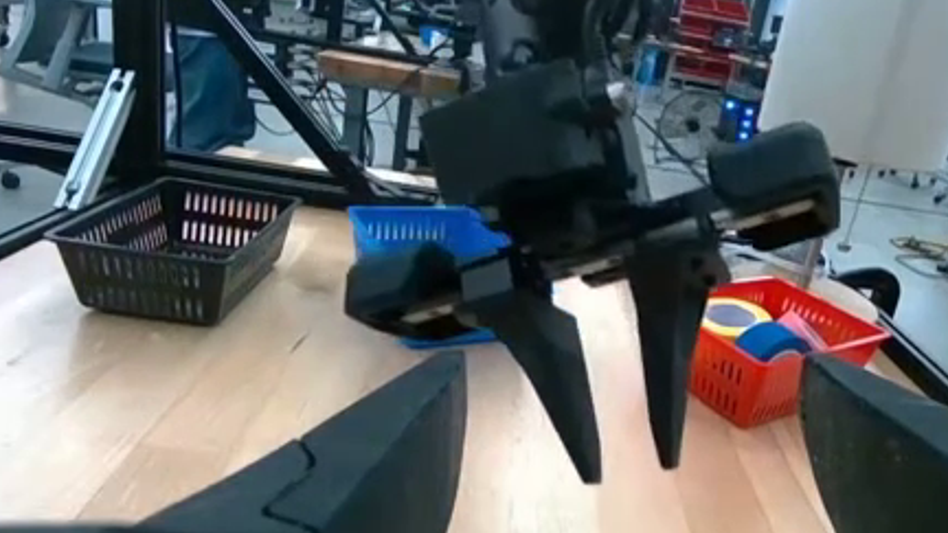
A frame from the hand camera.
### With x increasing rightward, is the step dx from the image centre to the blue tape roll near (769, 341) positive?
Yes.

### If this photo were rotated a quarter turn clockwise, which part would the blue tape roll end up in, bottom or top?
Bottom.

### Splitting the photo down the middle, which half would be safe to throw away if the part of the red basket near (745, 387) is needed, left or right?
Left.

